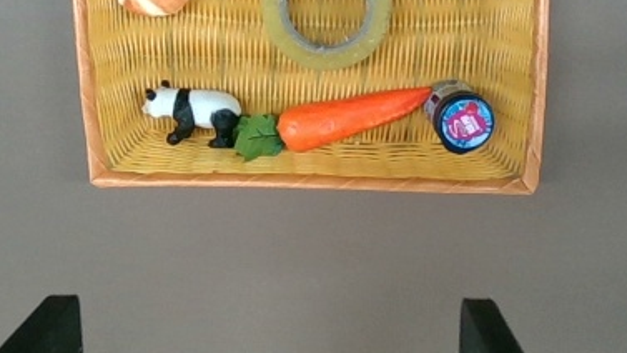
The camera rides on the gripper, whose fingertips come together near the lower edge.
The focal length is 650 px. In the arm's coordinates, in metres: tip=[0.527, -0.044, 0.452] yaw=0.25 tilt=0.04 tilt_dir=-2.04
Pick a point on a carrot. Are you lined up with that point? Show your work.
Carrot: pixel (308, 127)
Where the gripper would land: (313, 105)
Error right in the picture ≈ -0.003 m
Error up in the picture ≈ -0.018 m
Picture right, in the arm's axes = (cos(yaw), sin(yaw)) = (cos(0.25), sin(0.25)) = (0.969, 0.247)
Picture up, in the arm's axes = (-sin(yaw), cos(yaw)) = (-0.247, 0.969)
Move = error right × picture right + error up × picture up = -0.003 × (0.969, 0.247) + (-0.018) × (-0.247, 0.969) = (0.002, -0.018) m
New position = tip + move = (0.527, -0.044) + (0.002, -0.018) = (0.529, -0.062) m
Length of the move = √(0.002² + (-0.018)²) = 0.018 m
Lined up (within 0.02 m)? 0.018 < 0.02, so yes
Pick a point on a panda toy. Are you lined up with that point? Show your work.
Panda toy: pixel (215, 110)
Where the gripper would land: (313, 105)
Error right in the picture ≈ -0.088 m
Error up in the picture ≈ -0.001 m
Picture right, in the arm's axes = (cos(yaw), sin(yaw)) = (cos(0.25), sin(0.25)) = (0.969, 0.247)
Picture up, in the arm's axes = (-sin(yaw), cos(yaw)) = (-0.247, 0.969)
Move = error right × picture right + error up × picture up = -0.088 × (0.969, 0.247) + (-0.001) × (-0.247, 0.969) = (-0.085, -0.023) m
New position = tip + move = (0.527, -0.044) + (-0.085, -0.023) = (0.442, -0.067) m
Length of the move = √((-0.085)² + (-0.023)²) = 0.088 m
Lined up (within 0.02 m)? 0.088 ≥ 0.02, so no
